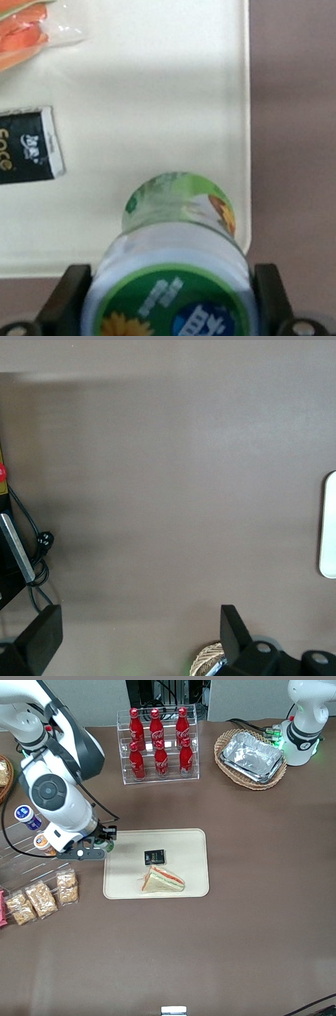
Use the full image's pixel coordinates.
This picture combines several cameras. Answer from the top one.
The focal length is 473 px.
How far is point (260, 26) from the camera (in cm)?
35.0
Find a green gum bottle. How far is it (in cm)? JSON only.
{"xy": [174, 296], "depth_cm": 13.5}
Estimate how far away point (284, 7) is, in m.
0.346
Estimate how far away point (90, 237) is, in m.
0.396
